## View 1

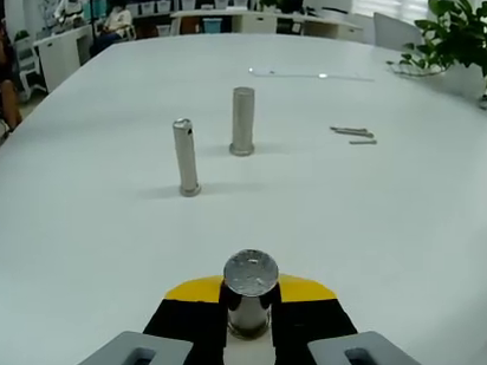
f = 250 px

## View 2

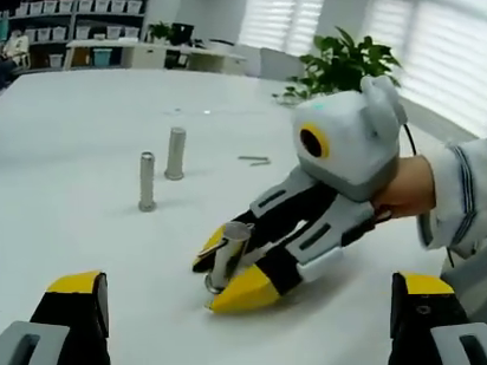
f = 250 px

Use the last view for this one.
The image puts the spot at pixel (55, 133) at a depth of 33.6 centimetres.
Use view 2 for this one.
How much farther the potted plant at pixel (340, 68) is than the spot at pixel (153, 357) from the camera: 67.7 centimetres.
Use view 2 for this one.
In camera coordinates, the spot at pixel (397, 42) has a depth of 192.3 centimetres.
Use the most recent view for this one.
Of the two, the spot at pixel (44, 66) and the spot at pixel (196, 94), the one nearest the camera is the spot at pixel (196, 94).
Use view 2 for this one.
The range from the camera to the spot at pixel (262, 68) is 141.8 centimetres.
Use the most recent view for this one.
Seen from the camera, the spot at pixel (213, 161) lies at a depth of 38.1 centimetres.
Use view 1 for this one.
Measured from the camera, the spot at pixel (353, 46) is 88.2 centimetres away.
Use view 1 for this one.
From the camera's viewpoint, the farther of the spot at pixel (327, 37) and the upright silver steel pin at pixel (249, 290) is the spot at pixel (327, 37).
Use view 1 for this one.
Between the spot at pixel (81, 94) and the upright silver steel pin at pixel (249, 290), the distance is 47.3 centimetres.
